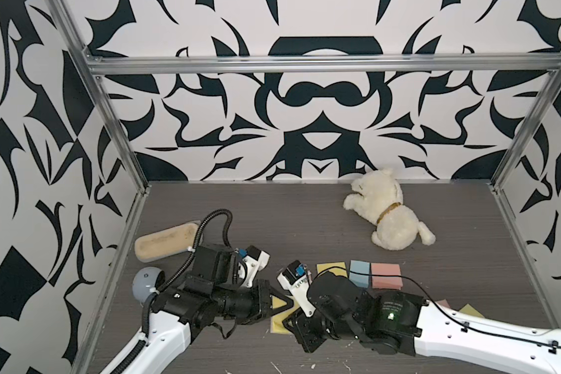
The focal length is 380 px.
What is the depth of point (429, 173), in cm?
124.9
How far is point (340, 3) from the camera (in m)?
0.848
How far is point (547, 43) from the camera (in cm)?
92.4
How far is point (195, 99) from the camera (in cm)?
103.6
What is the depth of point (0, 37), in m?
0.693
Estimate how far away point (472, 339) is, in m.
0.480
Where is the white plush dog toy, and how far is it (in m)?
(377, 197), 1.054 m
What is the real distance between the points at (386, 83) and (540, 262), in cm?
67.8
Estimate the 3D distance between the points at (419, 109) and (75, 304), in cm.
104.2
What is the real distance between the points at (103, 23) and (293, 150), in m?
0.572
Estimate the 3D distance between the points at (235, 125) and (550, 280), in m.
0.979
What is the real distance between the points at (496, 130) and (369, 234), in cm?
49.9
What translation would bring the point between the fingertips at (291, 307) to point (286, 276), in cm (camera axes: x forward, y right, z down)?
-11.1, -0.6, -8.0
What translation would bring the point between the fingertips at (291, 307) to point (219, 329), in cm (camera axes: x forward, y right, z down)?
-11.6, -12.0, 1.0
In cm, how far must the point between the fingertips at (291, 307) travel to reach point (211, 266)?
21.5
